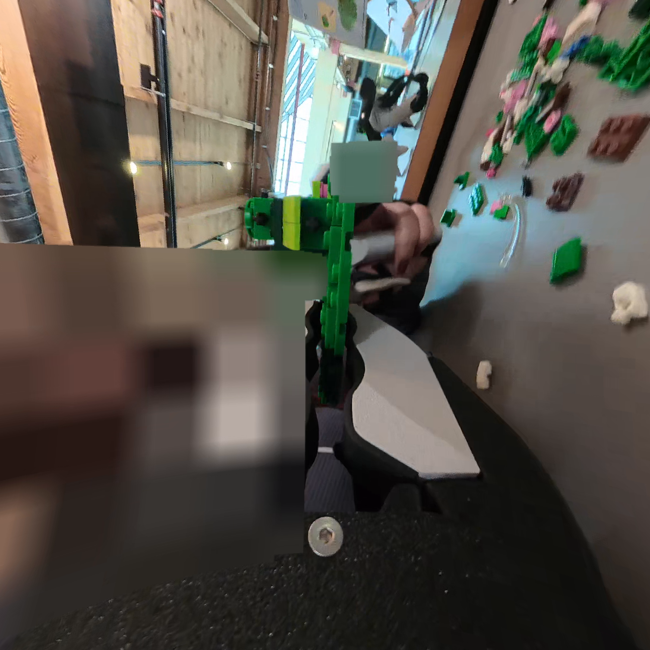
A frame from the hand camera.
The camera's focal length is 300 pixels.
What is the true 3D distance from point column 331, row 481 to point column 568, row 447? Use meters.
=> Roughly 0.196 meters.
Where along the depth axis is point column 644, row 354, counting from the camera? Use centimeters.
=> 9.6 centimeters or so.
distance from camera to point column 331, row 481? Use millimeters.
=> About 265 millimeters.
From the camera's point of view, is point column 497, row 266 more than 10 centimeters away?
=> Yes
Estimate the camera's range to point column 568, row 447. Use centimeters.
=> Somewhere near 11.5 centimeters.
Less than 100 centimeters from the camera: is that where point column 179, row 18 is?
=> No
